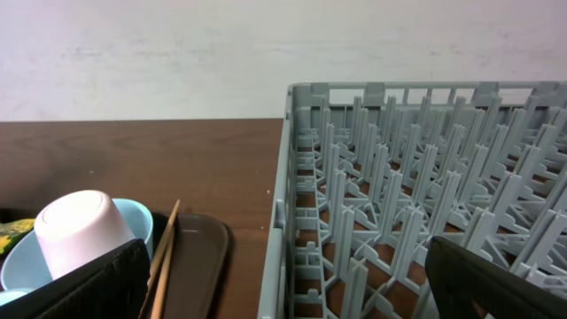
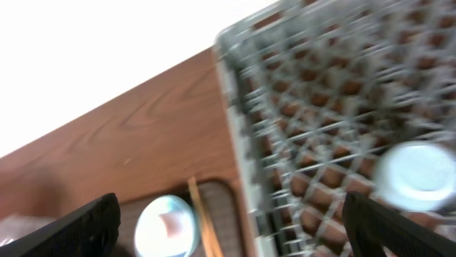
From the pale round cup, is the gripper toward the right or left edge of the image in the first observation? right
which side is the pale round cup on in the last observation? right
